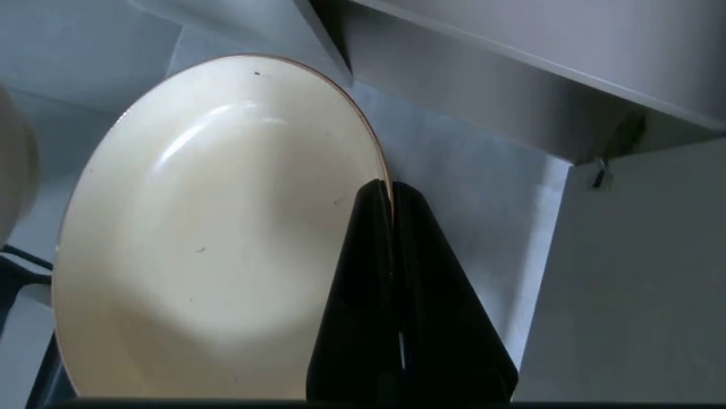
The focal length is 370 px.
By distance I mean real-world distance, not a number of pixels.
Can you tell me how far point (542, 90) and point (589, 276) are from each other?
29.1cm

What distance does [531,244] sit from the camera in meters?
0.680

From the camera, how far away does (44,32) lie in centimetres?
53.6

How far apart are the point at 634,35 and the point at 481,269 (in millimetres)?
480

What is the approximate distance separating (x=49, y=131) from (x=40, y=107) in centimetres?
4.5

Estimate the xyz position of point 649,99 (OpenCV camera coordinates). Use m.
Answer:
(0.232, -0.085, 0.299)

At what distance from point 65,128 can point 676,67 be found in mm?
833

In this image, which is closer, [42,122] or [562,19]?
[562,19]

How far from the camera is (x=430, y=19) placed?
0.329 metres

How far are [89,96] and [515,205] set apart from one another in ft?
2.562

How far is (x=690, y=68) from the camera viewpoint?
11.52 inches

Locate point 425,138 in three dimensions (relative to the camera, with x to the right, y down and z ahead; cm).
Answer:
(11.9, -12.5, 70.4)

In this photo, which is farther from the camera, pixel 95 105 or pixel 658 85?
pixel 95 105

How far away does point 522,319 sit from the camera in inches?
27.43

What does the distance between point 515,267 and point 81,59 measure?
829 mm

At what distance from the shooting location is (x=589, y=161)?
0.540 meters

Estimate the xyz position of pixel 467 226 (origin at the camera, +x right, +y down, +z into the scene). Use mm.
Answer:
(198, 42, 702)

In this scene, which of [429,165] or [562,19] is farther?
[429,165]

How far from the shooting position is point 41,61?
54.9 centimetres

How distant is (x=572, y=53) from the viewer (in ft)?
1.019

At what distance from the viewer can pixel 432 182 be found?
70.9cm
